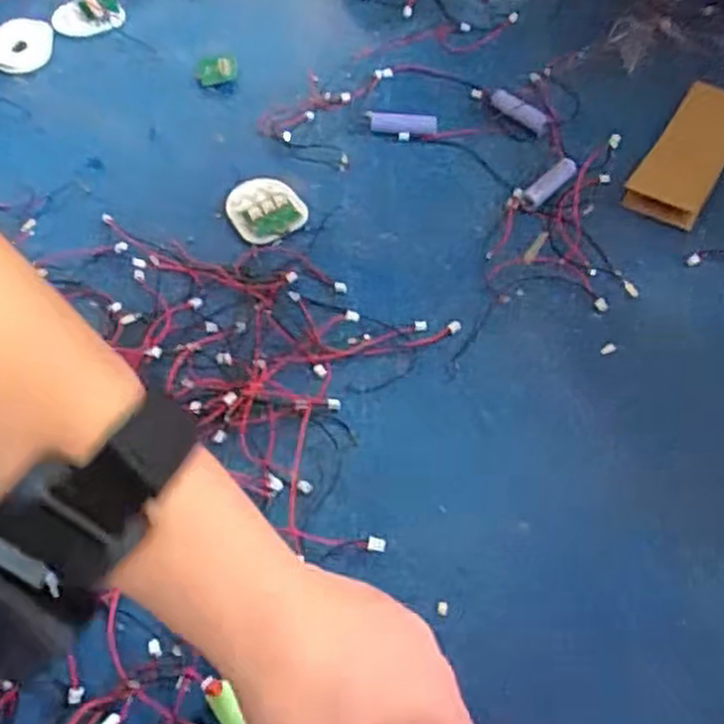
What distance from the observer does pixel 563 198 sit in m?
0.526

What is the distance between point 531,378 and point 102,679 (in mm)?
290

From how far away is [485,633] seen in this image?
0.375m

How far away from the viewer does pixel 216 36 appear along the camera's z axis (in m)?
0.649

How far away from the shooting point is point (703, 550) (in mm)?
395

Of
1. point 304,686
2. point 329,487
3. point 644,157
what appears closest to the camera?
point 304,686

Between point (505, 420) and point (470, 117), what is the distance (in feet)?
0.832

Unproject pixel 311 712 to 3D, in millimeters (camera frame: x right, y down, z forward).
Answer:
(-16, 109, 230)

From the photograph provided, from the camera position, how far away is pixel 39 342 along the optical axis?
0.207 m

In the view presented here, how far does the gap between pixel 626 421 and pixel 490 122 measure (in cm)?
25.8

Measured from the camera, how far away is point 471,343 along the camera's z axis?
474 millimetres

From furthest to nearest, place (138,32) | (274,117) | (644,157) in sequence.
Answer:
(138,32) → (274,117) → (644,157)

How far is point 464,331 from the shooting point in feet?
1.560

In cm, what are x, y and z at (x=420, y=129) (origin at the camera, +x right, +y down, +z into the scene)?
(4.5, -17.5, 57.6)

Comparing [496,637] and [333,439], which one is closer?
[496,637]

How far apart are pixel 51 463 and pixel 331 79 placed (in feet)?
1.584

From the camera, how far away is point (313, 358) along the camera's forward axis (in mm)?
470

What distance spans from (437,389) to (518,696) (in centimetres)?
18.1

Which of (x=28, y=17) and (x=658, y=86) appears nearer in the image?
(x=658, y=86)

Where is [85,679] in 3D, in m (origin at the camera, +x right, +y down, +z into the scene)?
(-0.136, 0.158, 0.374)

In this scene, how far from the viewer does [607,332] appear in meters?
0.472

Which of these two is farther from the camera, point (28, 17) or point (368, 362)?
point (28, 17)

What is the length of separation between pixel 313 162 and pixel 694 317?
0.290 meters
